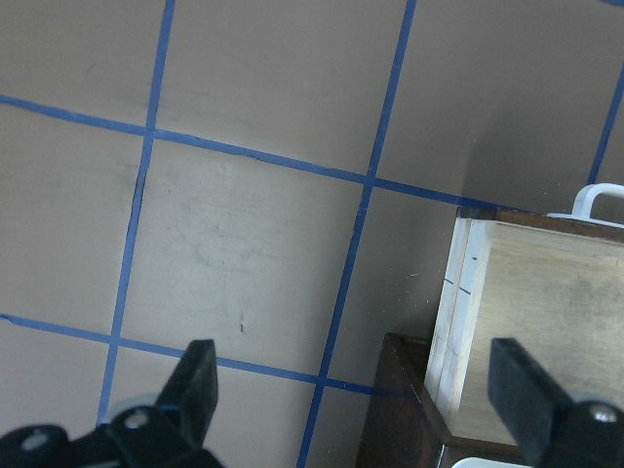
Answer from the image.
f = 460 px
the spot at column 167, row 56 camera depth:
46.7 centimetres
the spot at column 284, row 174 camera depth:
48.8 centimetres
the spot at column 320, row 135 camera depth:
48.3 centimetres
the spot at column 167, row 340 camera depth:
51.1 centimetres
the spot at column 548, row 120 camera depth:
48.8 centimetres
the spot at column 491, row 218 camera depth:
32.7 centimetres
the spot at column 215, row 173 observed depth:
48.6 centimetres
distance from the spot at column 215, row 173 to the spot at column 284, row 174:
7.2 centimetres
